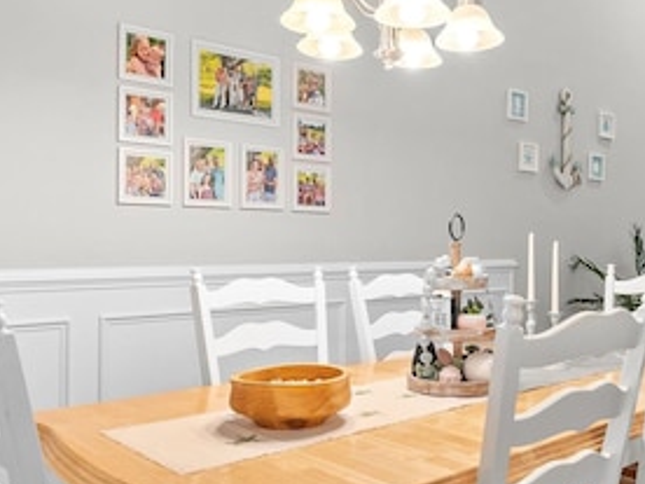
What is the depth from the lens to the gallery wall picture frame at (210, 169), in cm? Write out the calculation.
Opposite edges: (207, 141), (207, 207)
Actual size across the line of sight ≈ 27.7 cm
Apparent size = 207 - 141 = 66 px
Focal length ≈ 720 px
Depth = focal length × actual size / apparent size = 720 × 27.7 / 66 = 302.2 cm
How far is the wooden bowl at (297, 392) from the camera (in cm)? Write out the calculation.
Opposite edges: (228, 396), (351, 396)
Actual size across the line of sight ≈ 23.9 cm
Apparent size = 351 - 228 = 123 px
Depth = focal length × actual size / apparent size = 720 × 23.9 / 123 = 139.9 cm
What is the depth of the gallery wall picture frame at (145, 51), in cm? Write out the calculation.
Opposite edges: (145, 28), (145, 83)
Actual size across the line of sight ≈ 21.4 cm
Apparent size = 83 - 28 = 55 px
Depth = focal length × actual size / apparent size = 720 × 21.4 / 55 = 280.1 cm
